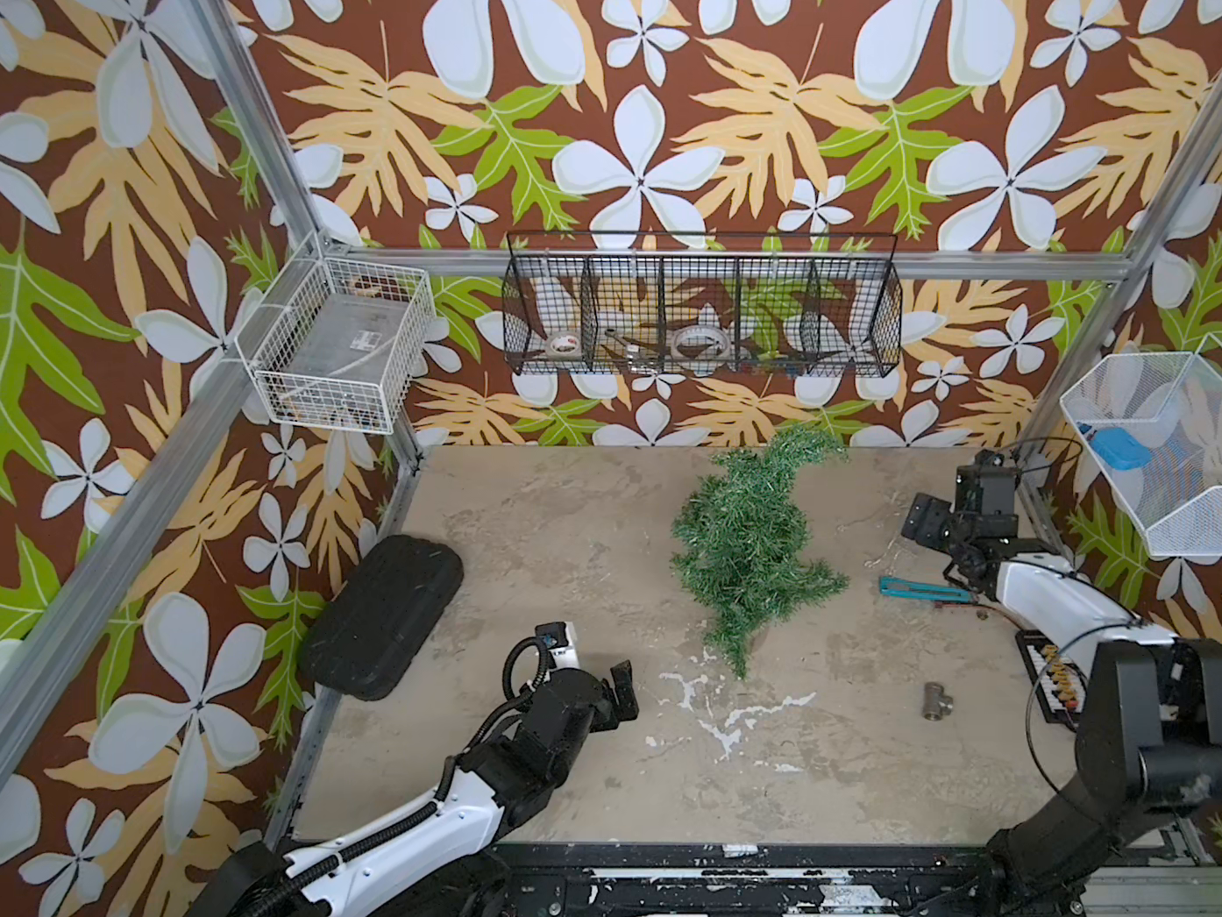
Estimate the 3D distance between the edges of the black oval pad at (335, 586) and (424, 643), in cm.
16.4
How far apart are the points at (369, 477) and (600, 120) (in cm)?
69.3
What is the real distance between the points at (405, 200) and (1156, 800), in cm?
107.1
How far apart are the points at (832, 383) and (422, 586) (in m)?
0.768
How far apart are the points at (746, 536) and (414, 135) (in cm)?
67.7
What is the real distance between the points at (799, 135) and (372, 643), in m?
0.899
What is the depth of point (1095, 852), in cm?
56.5
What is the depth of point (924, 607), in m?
1.028
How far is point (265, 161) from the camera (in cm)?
82.5
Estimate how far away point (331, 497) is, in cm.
100.6
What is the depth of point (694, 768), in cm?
86.5
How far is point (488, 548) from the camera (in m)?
1.093
